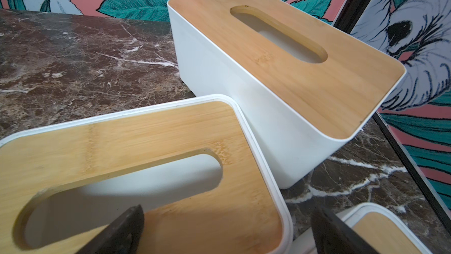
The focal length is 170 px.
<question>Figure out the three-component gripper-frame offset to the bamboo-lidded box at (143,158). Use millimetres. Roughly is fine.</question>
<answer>Left 59mm, up 11mm and forward 32mm</answer>
